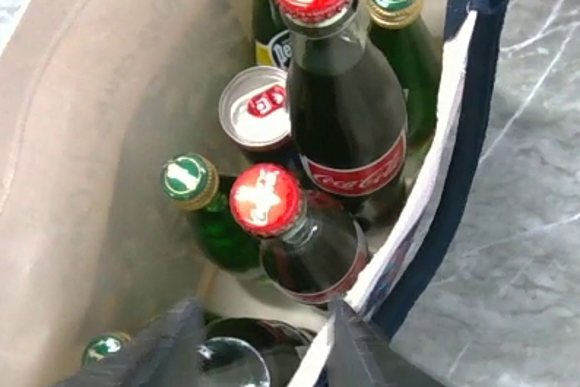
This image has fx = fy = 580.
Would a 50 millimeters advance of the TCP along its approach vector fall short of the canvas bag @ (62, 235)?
yes
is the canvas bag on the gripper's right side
no
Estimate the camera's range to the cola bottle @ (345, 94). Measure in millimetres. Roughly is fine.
239 millimeters
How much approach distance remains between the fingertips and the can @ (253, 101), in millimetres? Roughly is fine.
207 millimeters
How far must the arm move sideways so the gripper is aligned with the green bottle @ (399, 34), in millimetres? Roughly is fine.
right: 66 millimeters
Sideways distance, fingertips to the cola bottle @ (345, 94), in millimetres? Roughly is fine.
right: 30 millimeters
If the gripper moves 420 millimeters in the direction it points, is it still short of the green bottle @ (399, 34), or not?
no
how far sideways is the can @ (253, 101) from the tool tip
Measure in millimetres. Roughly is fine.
left: 14 millimeters
